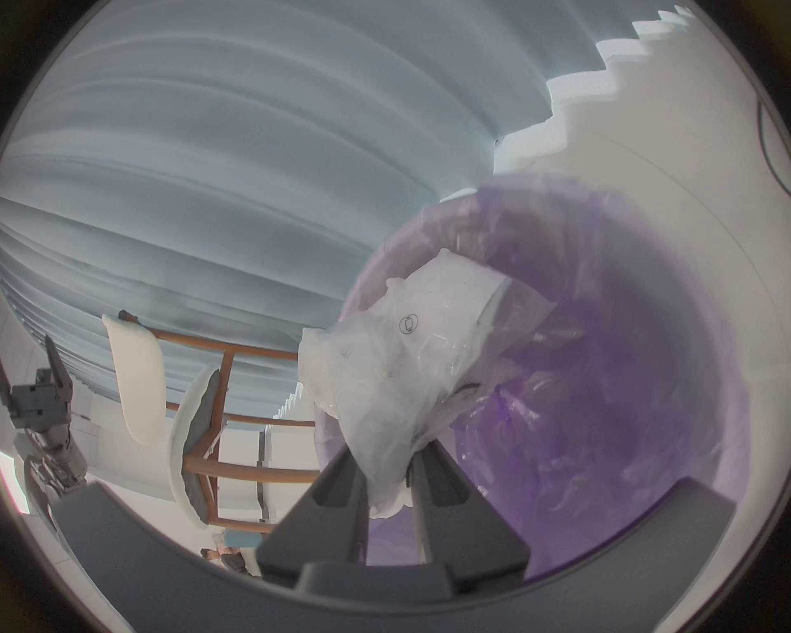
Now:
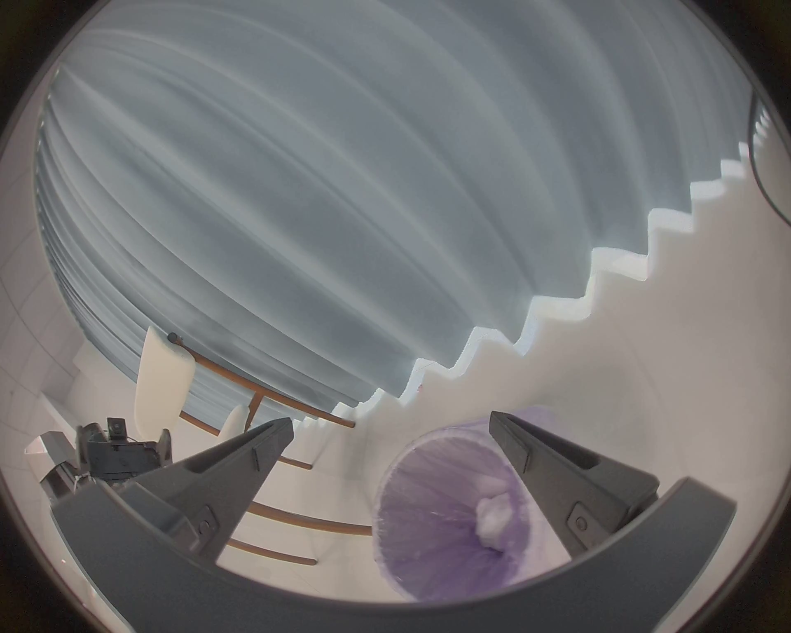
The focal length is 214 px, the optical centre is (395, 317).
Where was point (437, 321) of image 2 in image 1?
[385, 189]
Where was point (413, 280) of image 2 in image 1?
[340, 146]
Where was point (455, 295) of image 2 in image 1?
[401, 158]
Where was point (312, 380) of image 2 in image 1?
[281, 321]
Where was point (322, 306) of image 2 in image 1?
[255, 221]
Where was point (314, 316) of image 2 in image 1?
[249, 233]
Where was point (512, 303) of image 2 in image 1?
[466, 137]
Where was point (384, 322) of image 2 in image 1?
[321, 206]
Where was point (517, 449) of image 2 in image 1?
on the gripper
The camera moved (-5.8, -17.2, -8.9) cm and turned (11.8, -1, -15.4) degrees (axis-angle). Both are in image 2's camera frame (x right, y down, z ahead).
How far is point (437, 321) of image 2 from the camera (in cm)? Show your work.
In image 1: (385, 189)
Lens distortion: too large to triangulate
Estimated depth ≈ 51.3 cm
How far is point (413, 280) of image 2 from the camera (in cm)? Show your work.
In image 1: (340, 146)
Lens distortion: too large to triangulate
Estimated depth ≈ 47.0 cm
